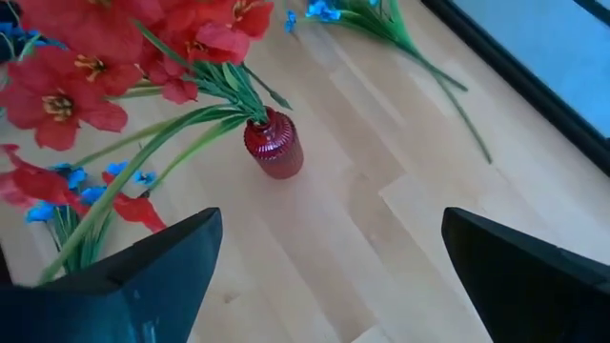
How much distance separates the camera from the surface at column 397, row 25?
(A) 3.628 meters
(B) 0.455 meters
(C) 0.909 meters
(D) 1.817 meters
B
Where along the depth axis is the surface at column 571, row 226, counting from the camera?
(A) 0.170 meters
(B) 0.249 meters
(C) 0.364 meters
C
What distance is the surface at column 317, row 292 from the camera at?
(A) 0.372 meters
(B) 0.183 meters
A
